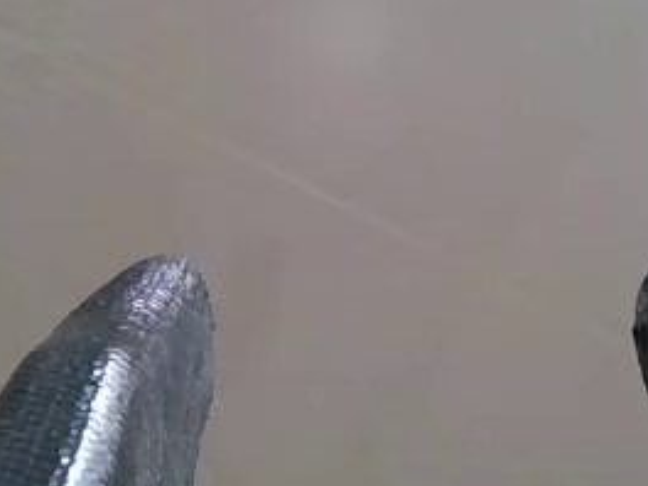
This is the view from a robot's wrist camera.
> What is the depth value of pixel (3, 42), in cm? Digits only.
38.0
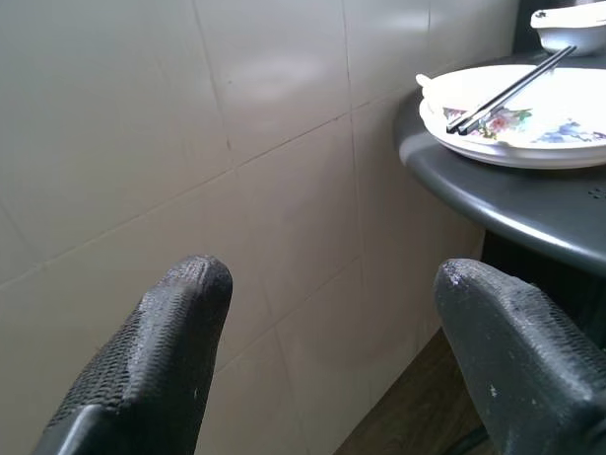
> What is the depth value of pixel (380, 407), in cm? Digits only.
91.9
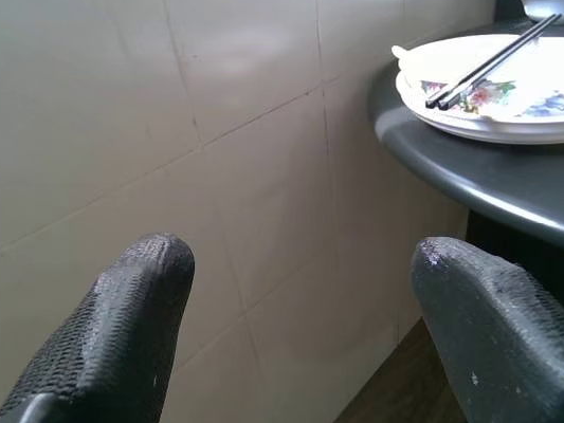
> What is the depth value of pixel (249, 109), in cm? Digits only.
46.3
